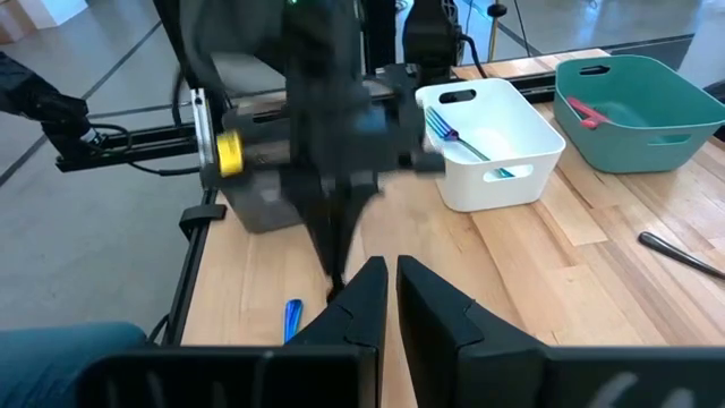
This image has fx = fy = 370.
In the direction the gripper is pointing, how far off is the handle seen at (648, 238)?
About 26.7 centimetres.
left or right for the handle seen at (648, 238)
Right.
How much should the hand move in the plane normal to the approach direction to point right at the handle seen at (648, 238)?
Right: 30.7 centimetres; down: 11.8 centimetres.
